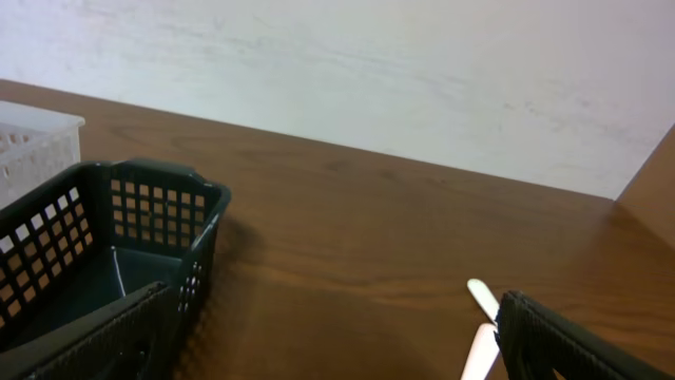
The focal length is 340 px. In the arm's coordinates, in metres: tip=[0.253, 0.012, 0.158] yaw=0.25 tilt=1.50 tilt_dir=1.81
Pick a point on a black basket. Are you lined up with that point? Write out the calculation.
Black basket: at (107, 248)
Where the gripper would land, going straight down: below the picture
Error right in the picture ~ -0.190 m
Error up in the picture ~ 0.175 m
Picture right, in the arm's axes = (cos(yaw), sin(yaw)) = (cos(0.25), sin(0.25)) = (0.969, 0.247)
Picture up, in the arm's axes = (-sin(yaw), cos(yaw)) = (-0.247, 0.969)
Move = error right * picture right + error up * picture up = -0.190 * (0.969, 0.247) + 0.175 * (-0.247, 0.969) = (-0.227, 0.123) m
Target = tip + move = (0.253, 0.012) + (-0.227, 0.123) = (0.026, 0.135) m
Distance to move = sqrt((-0.227)**2 + 0.123**2) = 0.258 m
Lined up (within 0.02 m)? 0.258 >= 0.02, so no
